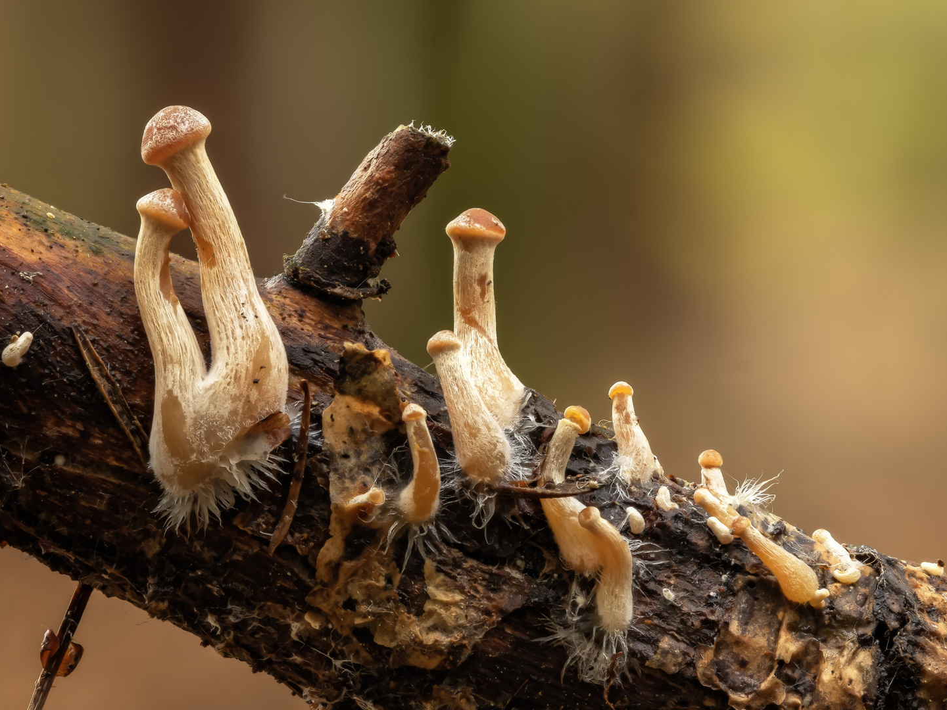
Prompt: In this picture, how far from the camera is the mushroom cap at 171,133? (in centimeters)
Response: 10.4 centimeters.

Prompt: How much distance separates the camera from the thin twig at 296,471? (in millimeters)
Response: 109 millimeters.

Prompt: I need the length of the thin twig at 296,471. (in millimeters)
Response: 25 millimeters.

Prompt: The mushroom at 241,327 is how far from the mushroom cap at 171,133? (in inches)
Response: 1.1 inches.

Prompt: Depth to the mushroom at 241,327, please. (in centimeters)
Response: 11.0 centimeters.

